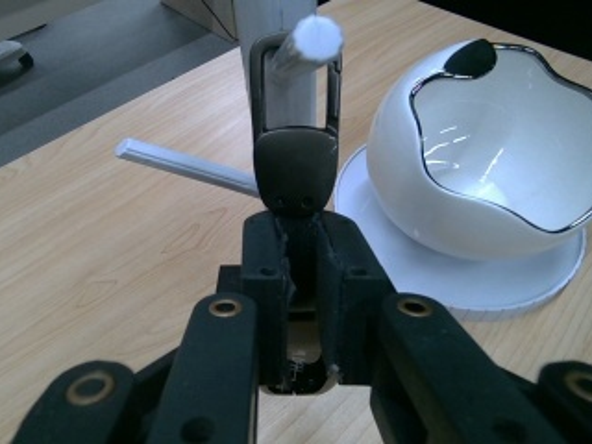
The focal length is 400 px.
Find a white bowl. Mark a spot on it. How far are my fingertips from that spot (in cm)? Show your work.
Where the fingertips would meet: pixel (289, 248), depth ≈ 11.4 cm
White bowl: pixel (491, 141), depth ≈ 28.0 cm
Forward = object depth - fingertip depth = 28.0 - 11.4 = 16.6 cm
Right of the fingertips ≈ 15.6 cm
Down from the fingertips ≈ -6.4 cm
Total distance = sqrt(forward^2 + right^2 + down^2) = sqrt(16.6^2 + 15.6^2 + (-6.4)^2) = 23.7 cm
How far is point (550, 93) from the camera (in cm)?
24.8
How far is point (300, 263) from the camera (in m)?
0.102
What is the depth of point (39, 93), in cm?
154.3
